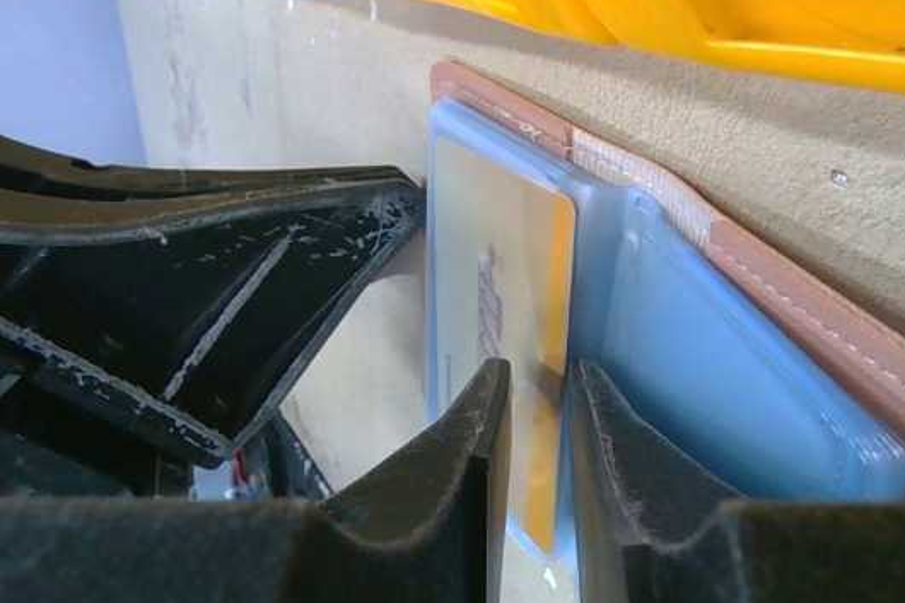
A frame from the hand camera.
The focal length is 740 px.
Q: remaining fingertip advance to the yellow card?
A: 2.7 cm
